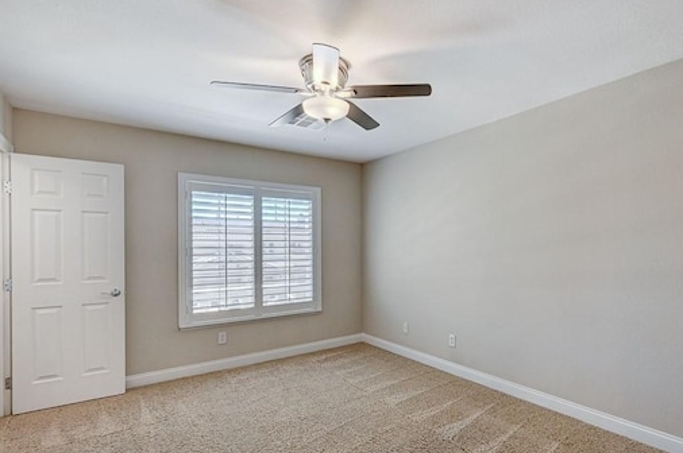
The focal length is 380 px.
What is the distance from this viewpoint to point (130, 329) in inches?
154

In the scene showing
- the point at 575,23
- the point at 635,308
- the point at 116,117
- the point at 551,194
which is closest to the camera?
the point at 575,23

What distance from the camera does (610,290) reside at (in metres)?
2.63

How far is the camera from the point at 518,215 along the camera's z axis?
332 cm

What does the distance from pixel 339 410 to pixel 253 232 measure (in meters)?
2.26

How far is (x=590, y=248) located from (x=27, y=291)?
4590mm

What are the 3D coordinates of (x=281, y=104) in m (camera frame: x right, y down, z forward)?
(-0.49, -1.02, 3.28)

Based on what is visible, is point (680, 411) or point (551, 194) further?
point (551, 194)

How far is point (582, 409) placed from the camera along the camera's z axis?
2.77m

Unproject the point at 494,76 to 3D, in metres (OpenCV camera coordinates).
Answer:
(1.10, -1.07, 2.63)

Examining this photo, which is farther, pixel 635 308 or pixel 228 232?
pixel 228 232

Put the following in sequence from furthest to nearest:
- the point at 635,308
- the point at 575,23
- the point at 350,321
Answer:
the point at 350,321
the point at 635,308
the point at 575,23

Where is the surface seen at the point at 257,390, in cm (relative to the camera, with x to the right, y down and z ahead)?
(-79, 157, 366)

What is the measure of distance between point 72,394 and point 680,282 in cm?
484

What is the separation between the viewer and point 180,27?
222cm

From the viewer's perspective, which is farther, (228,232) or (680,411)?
(228,232)

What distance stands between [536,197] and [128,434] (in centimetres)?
373

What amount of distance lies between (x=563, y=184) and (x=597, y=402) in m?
1.72

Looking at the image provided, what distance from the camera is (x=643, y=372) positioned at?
2424mm

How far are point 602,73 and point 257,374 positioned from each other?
13.5 feet

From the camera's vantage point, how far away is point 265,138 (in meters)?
4.27

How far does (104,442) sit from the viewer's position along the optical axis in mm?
2787

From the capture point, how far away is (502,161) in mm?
3466
